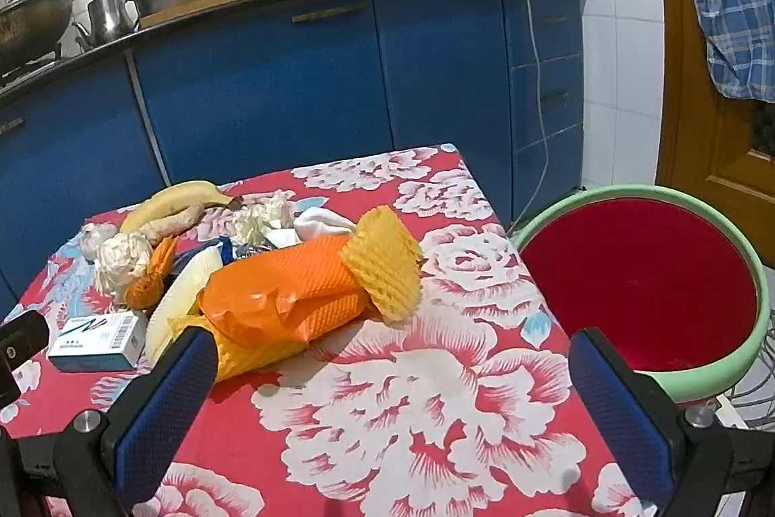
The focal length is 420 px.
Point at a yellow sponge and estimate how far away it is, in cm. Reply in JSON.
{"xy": [383, 254], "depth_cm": 26.8}
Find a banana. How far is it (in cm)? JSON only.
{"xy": [179, 197], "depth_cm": 46.4}
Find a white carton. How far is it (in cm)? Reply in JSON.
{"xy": [96, 343], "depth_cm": 24.9}
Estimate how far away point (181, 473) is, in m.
0.18
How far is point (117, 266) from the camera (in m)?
0.29
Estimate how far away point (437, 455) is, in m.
0.18
